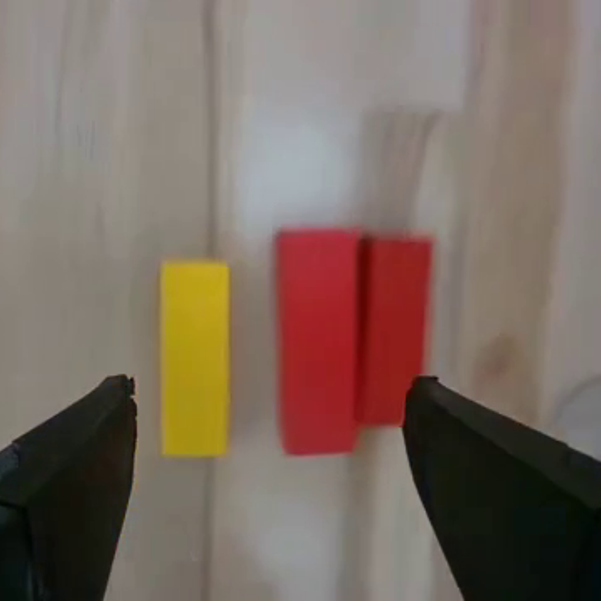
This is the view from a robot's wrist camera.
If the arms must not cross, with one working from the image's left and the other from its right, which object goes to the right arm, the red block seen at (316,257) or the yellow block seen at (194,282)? The red block
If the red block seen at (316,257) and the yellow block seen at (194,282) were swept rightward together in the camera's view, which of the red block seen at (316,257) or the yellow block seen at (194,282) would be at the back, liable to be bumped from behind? The yellow block
